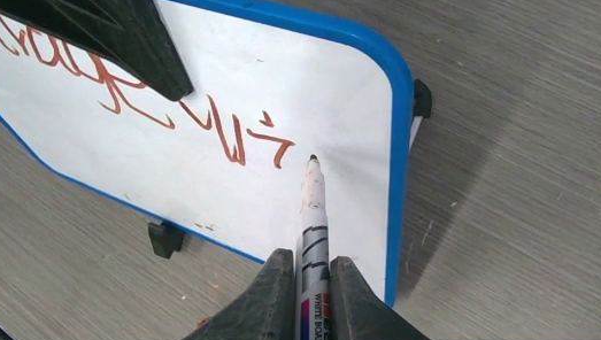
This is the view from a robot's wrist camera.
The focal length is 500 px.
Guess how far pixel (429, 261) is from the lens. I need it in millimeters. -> 316
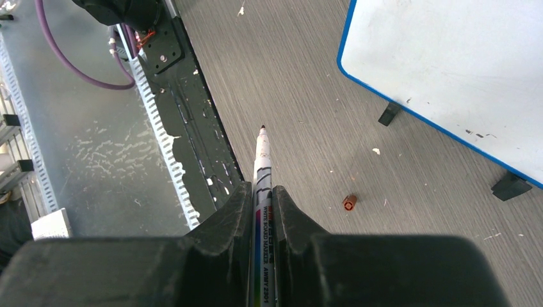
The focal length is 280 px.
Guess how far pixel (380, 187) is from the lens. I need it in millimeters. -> 349
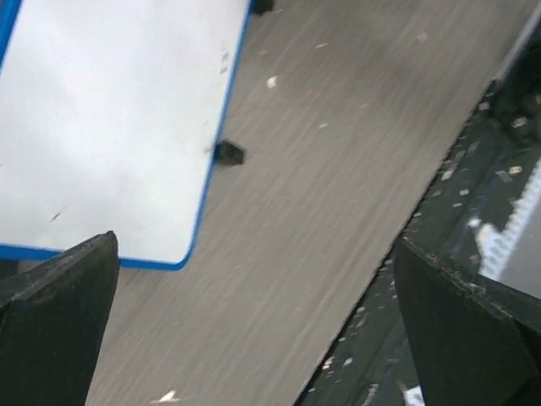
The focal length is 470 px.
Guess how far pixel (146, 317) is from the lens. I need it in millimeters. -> 372
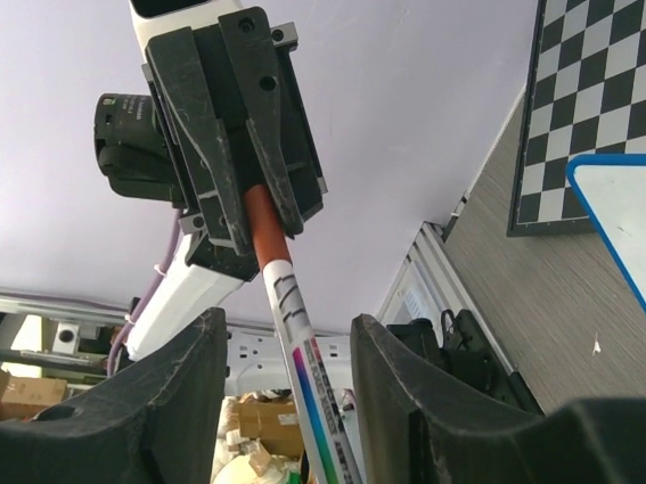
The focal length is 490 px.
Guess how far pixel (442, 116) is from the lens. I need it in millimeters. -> 755
